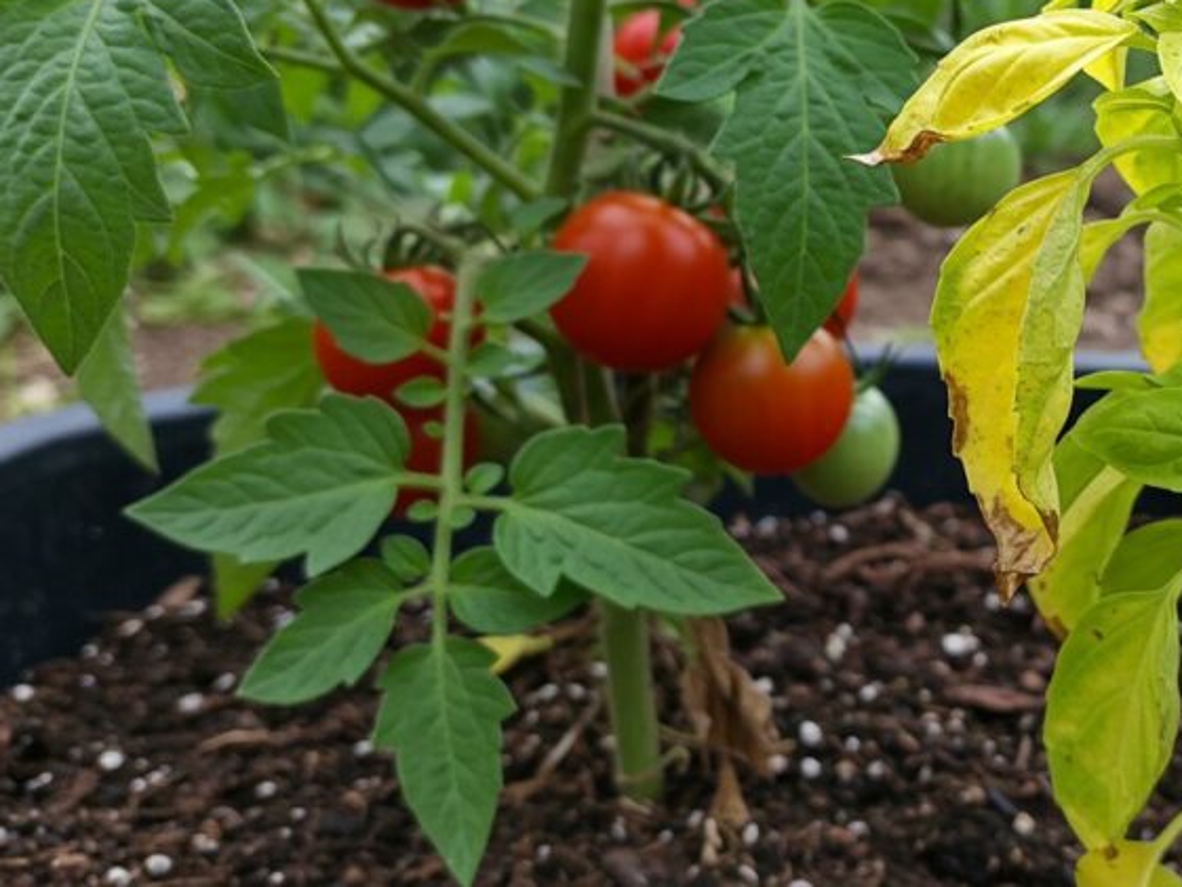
Would a ruler show the background red tomato at pixel (x=641, y=283) as wider than 0.03 m?

Yes

I'm trying to tell which is farther from the camera, the tomato leaf at pixel (x=91, y=121) or the background red tomato at pixel (x=641, y=283).

The background red tomato

